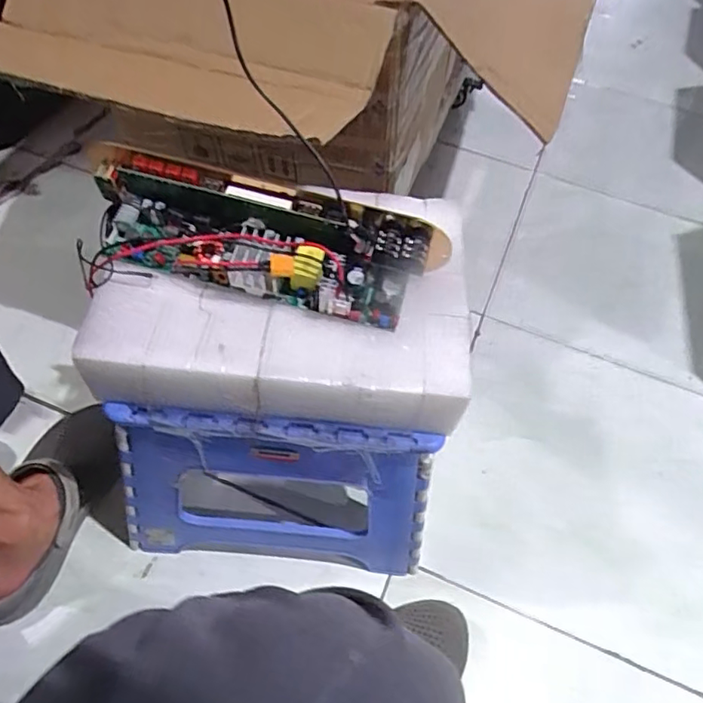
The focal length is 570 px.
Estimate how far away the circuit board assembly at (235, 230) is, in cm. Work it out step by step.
Endpoints: (95, 179), (429, 252)
Physical size: about 26.7 cm
Apparent size = sqrt((429 - 95)^2 + (252 - 179)^2) = 342 px
Depth = focal length * physical size / apparent size = 570 * 26.7 / 342 = 44.5 cm
